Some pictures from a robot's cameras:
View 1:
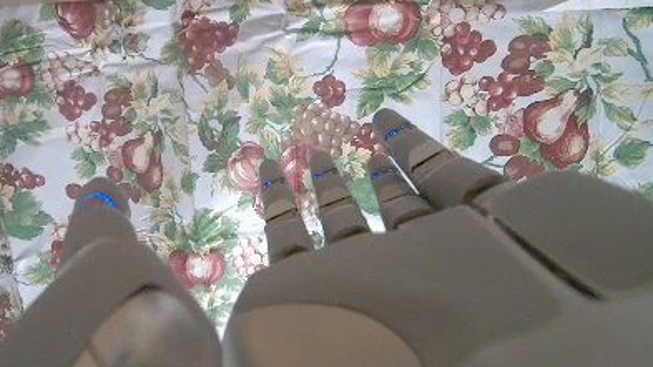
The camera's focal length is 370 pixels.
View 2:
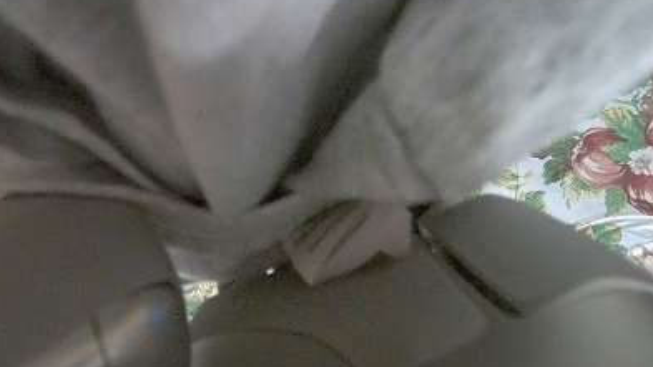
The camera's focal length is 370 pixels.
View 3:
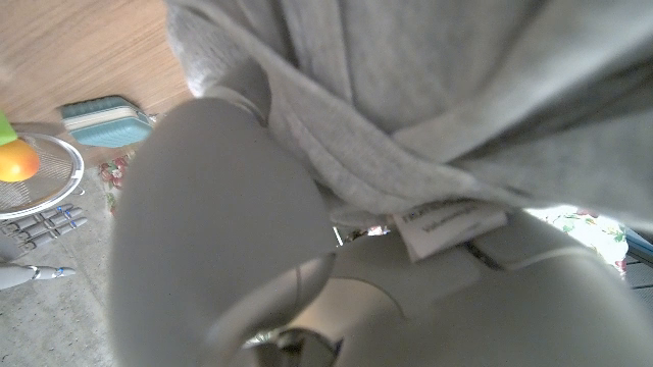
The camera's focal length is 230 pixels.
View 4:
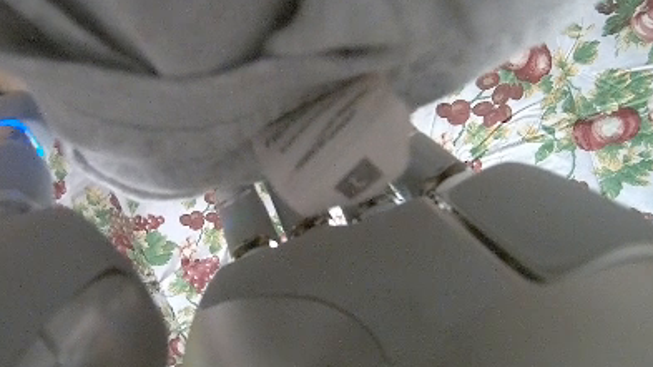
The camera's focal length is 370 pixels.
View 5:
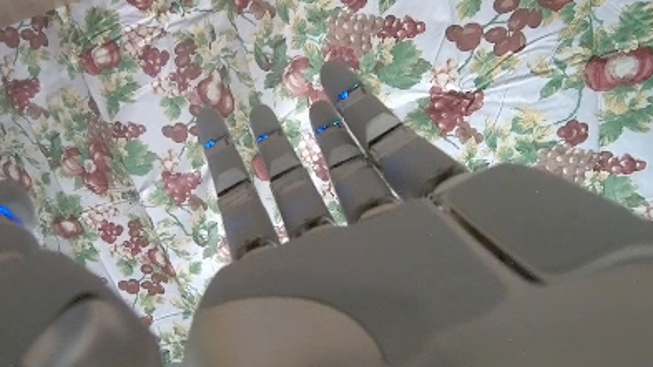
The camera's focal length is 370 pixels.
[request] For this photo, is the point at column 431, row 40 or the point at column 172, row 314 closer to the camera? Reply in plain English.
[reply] Between the point at column 431, row 40 and the point at column 172, row 314, the lens is nearest to the point at column 431, row 40.
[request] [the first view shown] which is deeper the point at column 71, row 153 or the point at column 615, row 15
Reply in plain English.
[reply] Of the point at column 71, row 153 and the point at column 615, row 15, the camera is farther from the point at column 71, row 153.
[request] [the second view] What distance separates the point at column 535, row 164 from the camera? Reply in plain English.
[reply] The distance between the lens and the point at column 535, row 164 is 25.1 in.
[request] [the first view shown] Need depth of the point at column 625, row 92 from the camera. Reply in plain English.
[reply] The range from the camera to the point at column 625, row 92 is 18.3 in.
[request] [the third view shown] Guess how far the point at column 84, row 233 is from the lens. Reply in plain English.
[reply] The camera is separated from the point at column 84, row 233 by 27.3 in.
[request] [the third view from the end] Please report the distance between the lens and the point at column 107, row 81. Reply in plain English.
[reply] Seen from the camera, the point at column 107, row 81 lies at a depth of 10.2 in.
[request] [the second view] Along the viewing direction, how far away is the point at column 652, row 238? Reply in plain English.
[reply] The camera sees the point at column 652, row 238 at a depth of 25.1 in.
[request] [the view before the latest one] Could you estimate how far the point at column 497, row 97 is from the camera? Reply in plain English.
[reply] Measured from the camera, the point at column 497, row 97 is 29.7 in away.
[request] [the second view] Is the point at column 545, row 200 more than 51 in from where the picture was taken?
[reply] No.
